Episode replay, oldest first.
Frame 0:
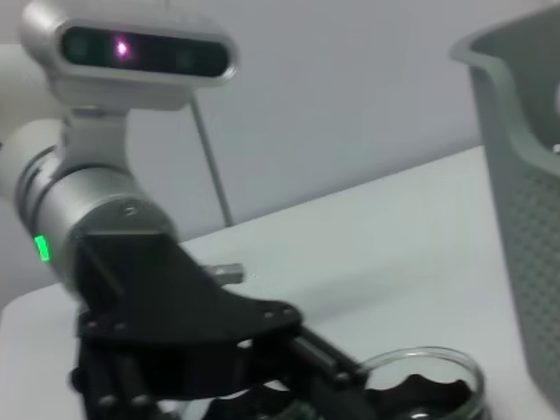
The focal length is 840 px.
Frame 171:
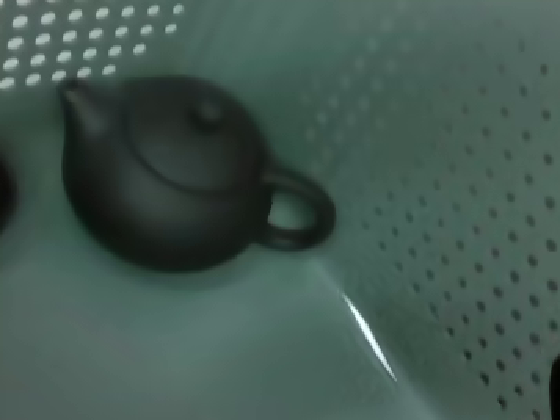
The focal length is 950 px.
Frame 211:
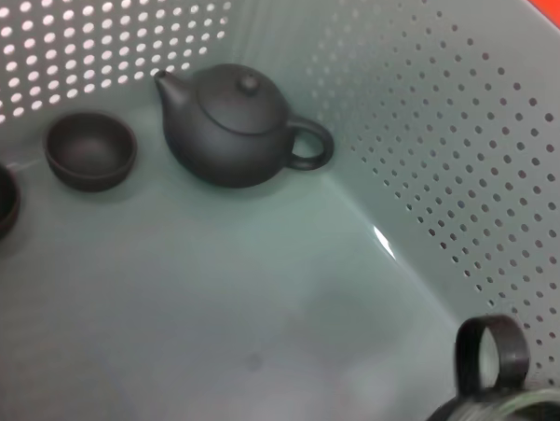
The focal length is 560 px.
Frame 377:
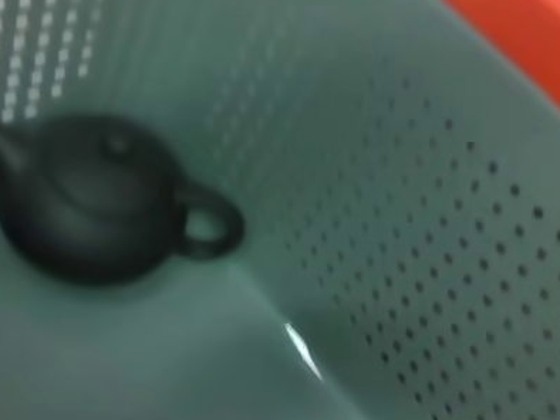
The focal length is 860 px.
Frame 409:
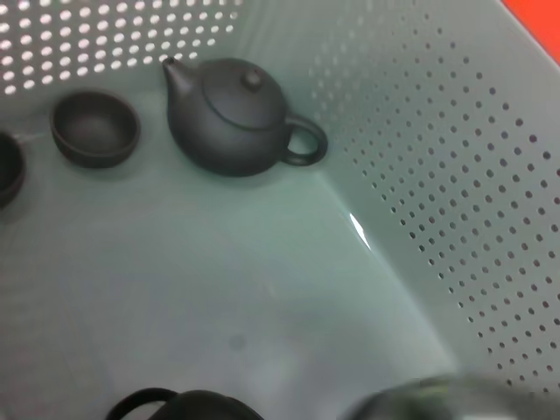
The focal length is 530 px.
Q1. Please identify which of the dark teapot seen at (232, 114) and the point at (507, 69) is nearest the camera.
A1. the point at (507, 69)

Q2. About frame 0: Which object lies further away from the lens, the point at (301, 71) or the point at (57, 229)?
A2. the point at (301, 71)

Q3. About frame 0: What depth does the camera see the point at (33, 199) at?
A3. 40.3 cm

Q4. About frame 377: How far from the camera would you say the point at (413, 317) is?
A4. 32.7 cm

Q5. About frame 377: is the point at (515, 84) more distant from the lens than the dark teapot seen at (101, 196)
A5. no

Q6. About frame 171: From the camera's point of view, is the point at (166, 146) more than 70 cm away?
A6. no

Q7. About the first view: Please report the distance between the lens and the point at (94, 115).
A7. 38.5 cm

